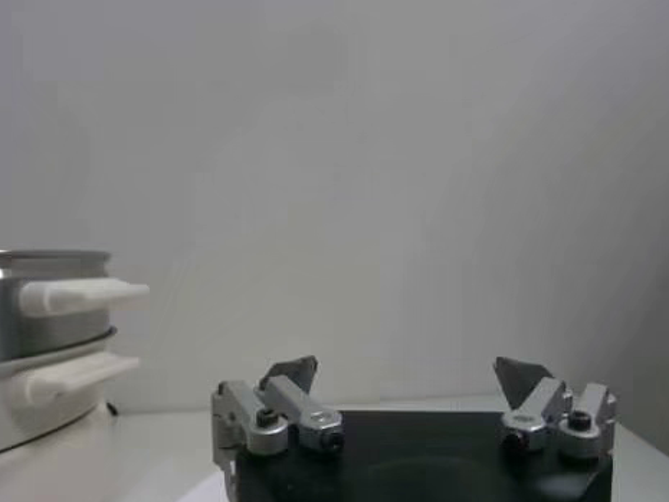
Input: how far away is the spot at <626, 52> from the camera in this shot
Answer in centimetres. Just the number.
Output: 65.0
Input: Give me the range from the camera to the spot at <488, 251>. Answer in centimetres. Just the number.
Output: 66.9
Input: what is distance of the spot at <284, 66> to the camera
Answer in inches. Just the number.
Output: 27.0
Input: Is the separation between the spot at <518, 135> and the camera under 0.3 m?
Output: No.
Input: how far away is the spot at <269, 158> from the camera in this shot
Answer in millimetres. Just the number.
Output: 688
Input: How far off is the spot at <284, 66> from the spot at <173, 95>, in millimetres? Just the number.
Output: 163
